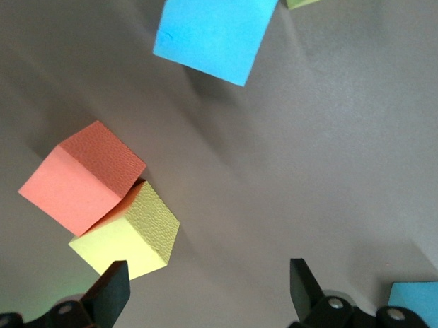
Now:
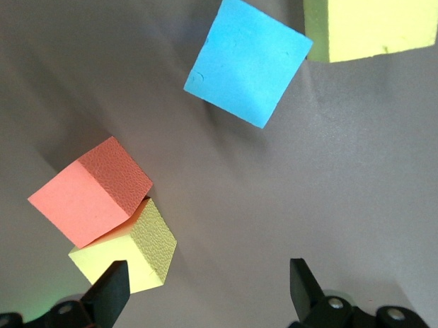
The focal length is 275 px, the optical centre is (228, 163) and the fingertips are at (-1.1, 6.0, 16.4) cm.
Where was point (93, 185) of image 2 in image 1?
[79, 170]
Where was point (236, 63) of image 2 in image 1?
[205, 15]
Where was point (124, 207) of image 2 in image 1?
[115, 189]
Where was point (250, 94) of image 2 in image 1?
[224, 49]
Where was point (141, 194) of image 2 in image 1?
[134, 175]
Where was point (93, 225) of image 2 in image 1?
[87, 211]
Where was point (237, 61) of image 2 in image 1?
[205, 13]
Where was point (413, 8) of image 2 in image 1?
out of view
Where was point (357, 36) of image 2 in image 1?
out of view
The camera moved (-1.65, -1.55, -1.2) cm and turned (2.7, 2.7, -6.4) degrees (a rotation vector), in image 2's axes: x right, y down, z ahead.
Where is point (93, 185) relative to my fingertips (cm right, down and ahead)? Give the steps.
In image 1: (79, 170)
Lens distortion: small
Corrected for the turn = (79, 170) rotated by (-2.7, -2.7, 6.4) degrees = (61, 165)
Shift in x = 61 - 93 = -32 px
Pixels from centre = 61 - 228 = -167 px
Depth = (focal length · move right - pixels from centre · move ahead) / shift = (275 · (-1.65) - (-167) · (-1.2)) / (-32) = (-453.75 - 200.4) / (-32) = -654.15 / (-32) = 20.4 cm
Right of the camera = (x - centre x) · depth / focal length = (93 - 228) · 20.4 / 275 = -10.0 cm
Down from the camera = (y - centre y) · depth / focal length = (185 - 163) · 20.4 / 275 = 1.6 cm
From the fingertips = (right, down, depth) - fingertips = (-10.0, 1.6, 20.4) - (-1.1, 6.0, 16.4) = (-8.9, -4.4, 4.0) cm
Between the fingers? no
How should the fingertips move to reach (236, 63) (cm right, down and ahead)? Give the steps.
In image 1: (205, 15)
Lens distortion: small
Corrected for the turn = (205, 15) rotated by (-2.7, -2.7, 6.4) degrees = (208, 28)
Shift in y = 28 - 63 = -35 px
Pixels from centre = 28 - 163 = -135 px
Depth = (focal length · move down - pixels from centre · move ahead) / shift = (275 · (-1.55) - (-135) · (-1.2)) / (-35) = (-426.25 - 162) / (-35) = -588.25 / (-35) = 16.8 cm
Right of the camera = (x - centre x) · depth / focal length = (236 - 228) · 16.8 / 275 = 0.5 cm
Down from the camera = (y - centre y) · depth / focal length = (63 - 163) · 16.8 / 275 = -6.1 cm
From the fingertips = (right, down, depth) - fingertips = (0.5, -6.1, 16.8) - (-1.1, 6.0, 16.4) = (1.6, -12.1, 0.4) cm
Between the fingers? no
